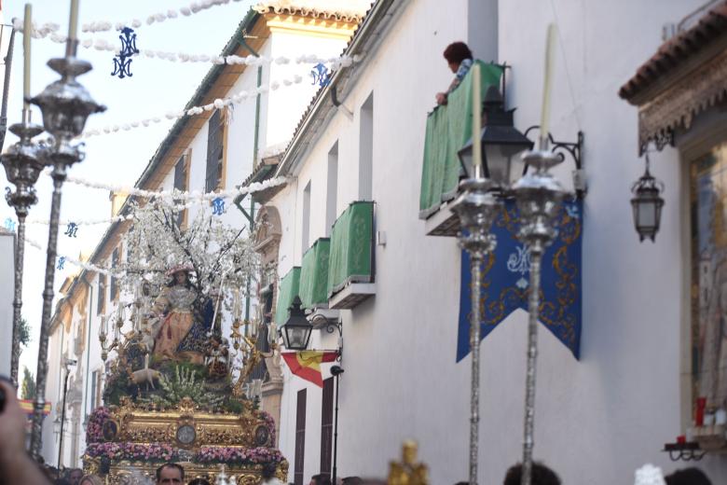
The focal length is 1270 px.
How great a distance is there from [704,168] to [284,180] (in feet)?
50.8

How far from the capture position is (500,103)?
8.75 m

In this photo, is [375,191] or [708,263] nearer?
[708,263]

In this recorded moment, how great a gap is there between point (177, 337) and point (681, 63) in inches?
444

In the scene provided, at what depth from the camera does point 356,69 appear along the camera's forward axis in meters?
16.4

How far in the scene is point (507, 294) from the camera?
26.8 feet

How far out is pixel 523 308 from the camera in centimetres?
823

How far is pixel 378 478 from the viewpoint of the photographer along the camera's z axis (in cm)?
308

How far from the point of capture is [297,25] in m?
22.6

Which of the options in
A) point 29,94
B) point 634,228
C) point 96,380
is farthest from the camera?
point 96,380

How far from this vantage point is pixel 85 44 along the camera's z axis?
13562mm

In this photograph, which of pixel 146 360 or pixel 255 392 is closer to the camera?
pixel 146 360

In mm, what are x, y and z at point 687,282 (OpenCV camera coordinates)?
(1645, 201, 6430)

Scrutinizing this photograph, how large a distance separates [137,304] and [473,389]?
1303 centimetres

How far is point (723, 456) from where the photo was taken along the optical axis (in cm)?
599

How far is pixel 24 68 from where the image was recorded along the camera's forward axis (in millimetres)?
4965

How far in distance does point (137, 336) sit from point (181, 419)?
1708 millimetres

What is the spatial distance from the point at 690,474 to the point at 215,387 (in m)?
11.1

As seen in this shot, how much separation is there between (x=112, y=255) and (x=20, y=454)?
129ft

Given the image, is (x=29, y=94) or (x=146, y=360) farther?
(x=146, y=360)

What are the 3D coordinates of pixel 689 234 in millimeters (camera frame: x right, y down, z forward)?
(1656, -40, 6438)

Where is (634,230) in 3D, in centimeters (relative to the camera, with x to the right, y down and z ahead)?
(153, -7, 715)

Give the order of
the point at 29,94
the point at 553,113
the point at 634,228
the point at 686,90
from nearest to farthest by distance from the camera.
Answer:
the point at 29,94
the point at 686,90
the point at 634,228
the point at 553,113
